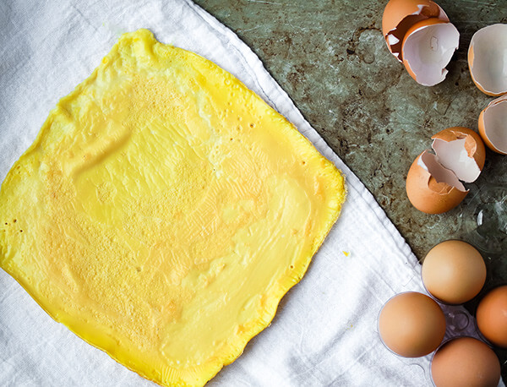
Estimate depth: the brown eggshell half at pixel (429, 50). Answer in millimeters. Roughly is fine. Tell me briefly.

About 476 mm.

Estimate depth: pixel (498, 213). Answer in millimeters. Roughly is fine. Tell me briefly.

About 479 mm.

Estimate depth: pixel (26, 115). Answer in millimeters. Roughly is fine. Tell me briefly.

About 491 mm.

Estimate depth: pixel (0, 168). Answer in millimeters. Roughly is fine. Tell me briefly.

About 490 mm.

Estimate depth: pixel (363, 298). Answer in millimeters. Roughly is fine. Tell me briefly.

About 478 mm.

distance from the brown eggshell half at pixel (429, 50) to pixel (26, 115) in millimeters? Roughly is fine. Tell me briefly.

That's roughly 285 mm.

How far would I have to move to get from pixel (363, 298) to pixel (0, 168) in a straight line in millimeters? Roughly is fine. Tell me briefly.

Straight line: 270 mm.

